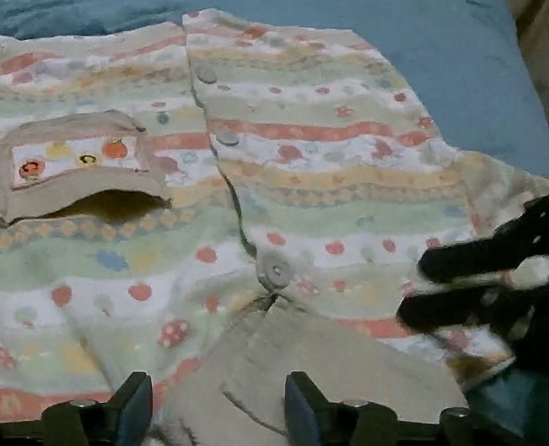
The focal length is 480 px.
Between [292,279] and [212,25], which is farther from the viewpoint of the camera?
[212,25]

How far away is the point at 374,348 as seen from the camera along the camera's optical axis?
188mm

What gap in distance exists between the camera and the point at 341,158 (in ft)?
0.920

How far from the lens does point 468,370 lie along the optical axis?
0.667 feet

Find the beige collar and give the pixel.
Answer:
(320, 382)

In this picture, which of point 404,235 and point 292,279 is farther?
point 404,235

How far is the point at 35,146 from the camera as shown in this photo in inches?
8.52

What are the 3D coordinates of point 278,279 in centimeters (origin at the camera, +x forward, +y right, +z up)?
(20.0, 0.2, -2.4)

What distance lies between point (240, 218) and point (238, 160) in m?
0.044

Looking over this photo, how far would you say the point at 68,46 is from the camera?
1.032 ft

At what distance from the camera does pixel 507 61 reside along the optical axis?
2.147ft

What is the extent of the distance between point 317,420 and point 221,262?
3.95 inches

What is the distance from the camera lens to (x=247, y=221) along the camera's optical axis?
0.218 m

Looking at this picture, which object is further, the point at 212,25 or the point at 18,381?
the point at 212,25

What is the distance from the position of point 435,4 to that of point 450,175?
0.589 metres

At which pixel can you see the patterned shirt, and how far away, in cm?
(116, 229), 19.9 cm

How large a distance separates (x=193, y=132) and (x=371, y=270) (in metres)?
0.120

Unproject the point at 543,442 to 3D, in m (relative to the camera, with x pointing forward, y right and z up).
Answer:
(0.202, 0.146, -0.110)

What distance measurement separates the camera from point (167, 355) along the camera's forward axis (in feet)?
0.546
